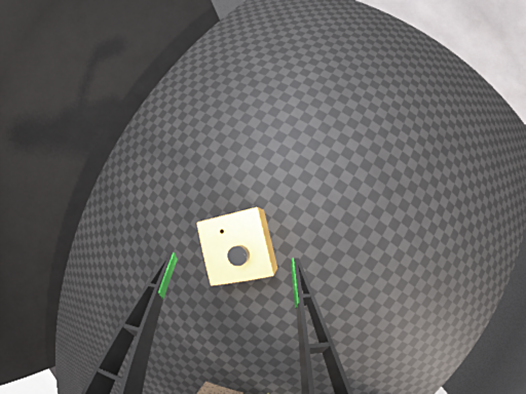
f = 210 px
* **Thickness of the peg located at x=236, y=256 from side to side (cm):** 1.7
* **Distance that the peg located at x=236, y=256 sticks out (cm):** 1.0
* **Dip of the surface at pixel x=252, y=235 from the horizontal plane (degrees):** 0
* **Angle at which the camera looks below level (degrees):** 77
